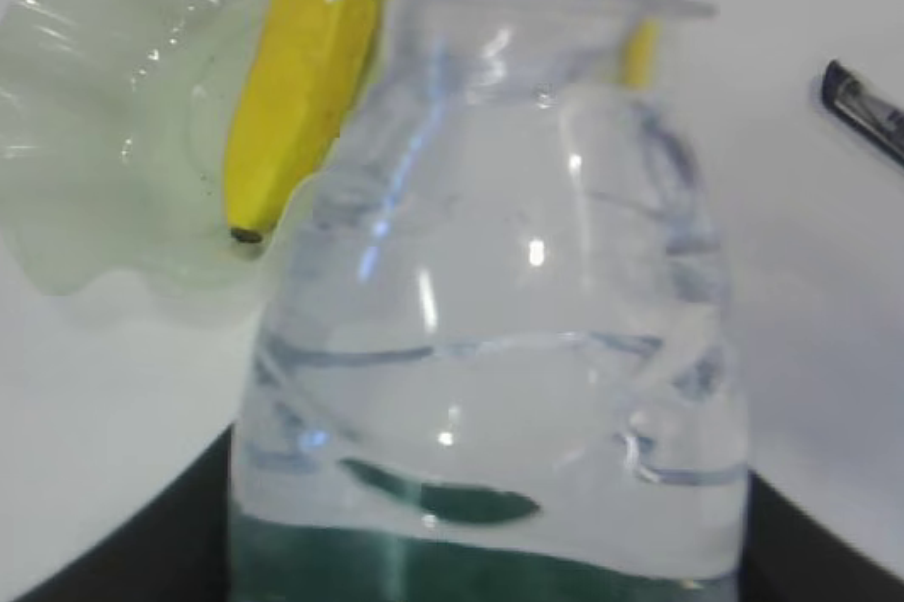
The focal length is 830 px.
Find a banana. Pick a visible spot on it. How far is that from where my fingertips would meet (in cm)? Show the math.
Where the fingertips would meet: pixel (465, 465), depth ≈ 12.0 cm
Banana: pixel (303, 82), depth ≈ 30.8 cm
Forward = object depth − fingertip depth = 30.8 − 12.0 = 18.8 cm
Right of the fingertips ≈ -5.6 cm
Down from the fingertips ≈ -9.2 cm
Straight-line distance = √(forward² + right² + down²) = √(18.8² + (-5.6)² + (-9.2)²) = 21.7 cm
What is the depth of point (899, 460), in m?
0.219
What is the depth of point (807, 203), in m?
0.254
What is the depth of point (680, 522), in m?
0.099
